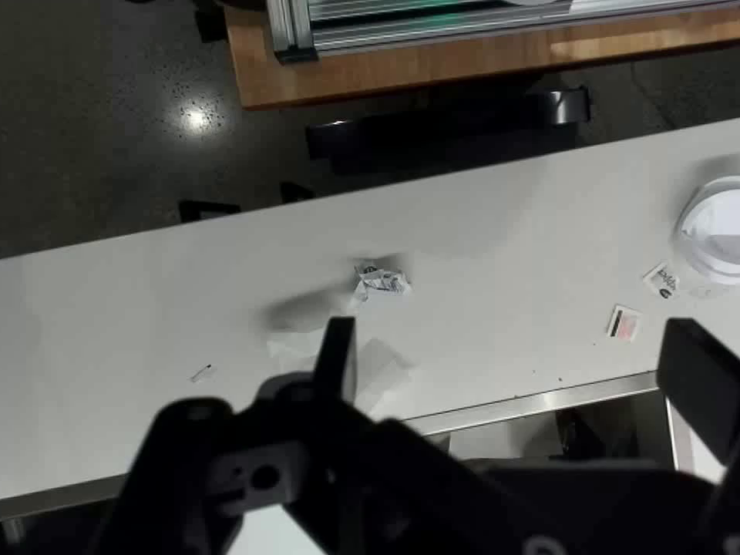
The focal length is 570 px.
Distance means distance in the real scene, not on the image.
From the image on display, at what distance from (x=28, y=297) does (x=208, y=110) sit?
867mm

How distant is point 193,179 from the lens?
128.4 cm

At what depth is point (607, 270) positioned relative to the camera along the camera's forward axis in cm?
48.1

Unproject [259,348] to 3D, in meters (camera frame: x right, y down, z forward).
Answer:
(-0.096, 0.061, 0.497)

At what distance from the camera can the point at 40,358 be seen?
19.83 inches

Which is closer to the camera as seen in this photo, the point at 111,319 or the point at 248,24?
the point at 111,319

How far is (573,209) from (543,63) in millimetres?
167

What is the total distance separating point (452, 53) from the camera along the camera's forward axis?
548 millimetres

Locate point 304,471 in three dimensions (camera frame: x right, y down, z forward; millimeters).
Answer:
(-13, 39, 114)

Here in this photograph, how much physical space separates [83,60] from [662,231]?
125.4cm

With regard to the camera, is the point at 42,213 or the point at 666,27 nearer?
the point at 666,27

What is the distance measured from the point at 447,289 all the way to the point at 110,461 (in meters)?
0.33

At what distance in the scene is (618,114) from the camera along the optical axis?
4.061ft

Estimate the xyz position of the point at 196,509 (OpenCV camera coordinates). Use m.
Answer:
(-0.026, 0.035, 0.086)

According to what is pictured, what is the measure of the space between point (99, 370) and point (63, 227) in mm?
933

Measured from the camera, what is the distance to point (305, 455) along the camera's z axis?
4.22 inches

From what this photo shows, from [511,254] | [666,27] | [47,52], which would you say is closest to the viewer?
[511,254]

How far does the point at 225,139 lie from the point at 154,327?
864mm

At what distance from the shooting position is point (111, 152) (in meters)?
1.28

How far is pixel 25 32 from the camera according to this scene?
4.143 ft

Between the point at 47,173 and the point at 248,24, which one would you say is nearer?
the point at 248,24

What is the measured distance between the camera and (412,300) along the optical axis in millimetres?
489

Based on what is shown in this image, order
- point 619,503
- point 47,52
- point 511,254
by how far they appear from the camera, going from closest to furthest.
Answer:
point 619,503, point 511,254, point 47,52
